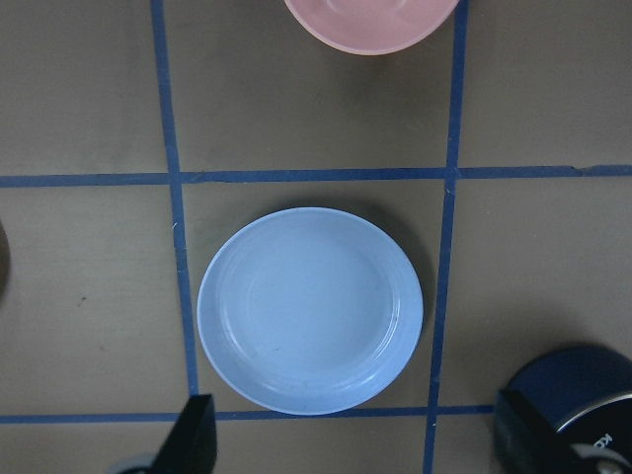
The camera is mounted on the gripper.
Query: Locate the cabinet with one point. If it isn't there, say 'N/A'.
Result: N/A
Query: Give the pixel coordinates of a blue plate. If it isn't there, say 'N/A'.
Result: (309, 308)
